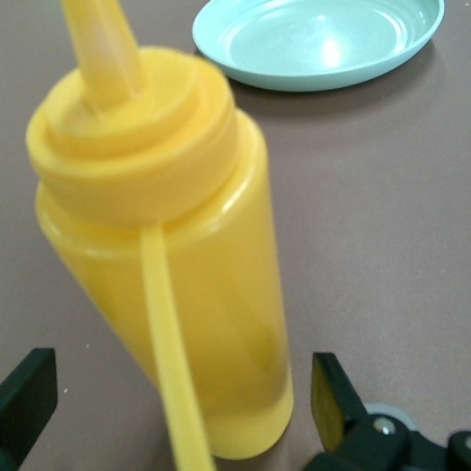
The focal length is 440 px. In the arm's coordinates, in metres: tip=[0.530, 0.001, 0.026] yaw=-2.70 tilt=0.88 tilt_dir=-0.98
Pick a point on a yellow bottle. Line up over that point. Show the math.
Yellow bottle: pixel (140, 143)
Where the gripper would land: (188, 361)
Error right in the image ~ 0.021 m (measured parallel to the ground, though from here the point appears left of the landing spot)
Error up in the image ~ -0.017 m (measured parallel to the ground, though from here the point appears above the landing spot)
Image right, in the arm's axes = (cos(yaw), sin(yaw)) = (cos(-2.70), sin(-2.70)) = (-0.904, -0.427)
Image up, in the arm's axes = (-sin(yaw), cos(yaw)) = (0.427, -0.904)
Move = error right * image right + error up * image up = 0.021 * (-0.904, -0.427) + (-0.017) * (0.427, -0.904) = (-0.026, 0.006) m
New position = tip + move = (0.530, 0.001) + (-0.026, 0.006) = (0.504, 0.007) m
Length of the move = sqrt((-0.026)**2 + 0.006**2) = 0.027 m
Lined up before the move (within 0.02 m)? 0.027 >= 0.02, so no
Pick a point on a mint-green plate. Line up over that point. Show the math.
Mint-green plate: pixel (325, 25)
Where the gripper would land: (188, 361)
Error right in the image ~ 0.105 m
Error up in the image ~ 0.300 m
Image right, in the arm's axes = (cos(yaw), sin(yaw)) = (cos(-2.70), sin(-2.70)) = (-0.904, -0.427)
Image up, in the arm's axes = (-sin(yaw), cos(yaw)) = (0.427, -0.904)
Move = error right * image right + error up * image up = 0.105 * (-0.904, -0.427) + 0.300 * (0.427, -0.904) = (0.033, -0.316) m
New position = tip + move = (0.530, 0.001) + (0.033, -0.316) = (0.563, -0.315) m
Length of the move = sqrt(0.033**2 + (-0.316)**2) = 0.318 m
Lined up before the move (within 0.02 m)? 0.318 >= 0.02, so no
